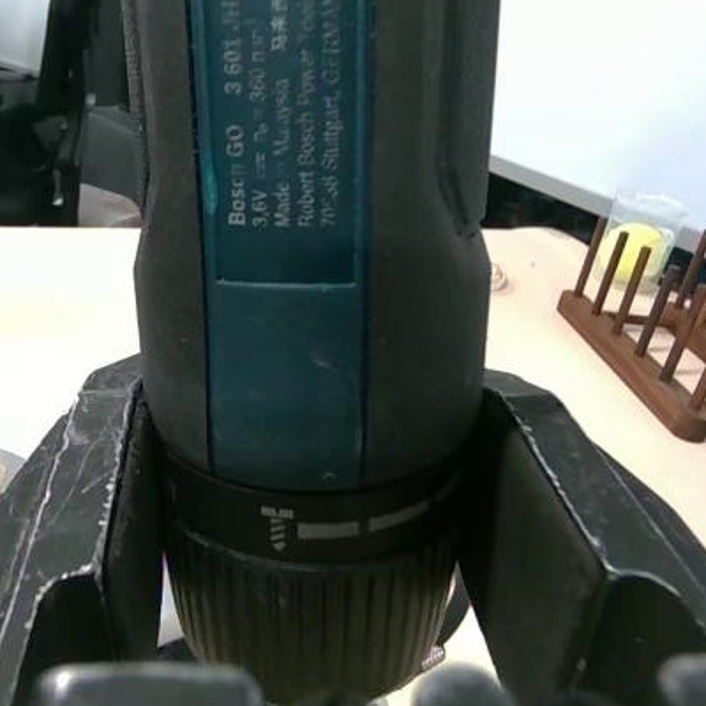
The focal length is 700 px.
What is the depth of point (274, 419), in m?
0.066
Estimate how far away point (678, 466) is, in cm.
43.8
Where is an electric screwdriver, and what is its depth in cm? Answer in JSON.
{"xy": [313, 20], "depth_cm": 5.7}
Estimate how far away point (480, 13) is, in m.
0.061
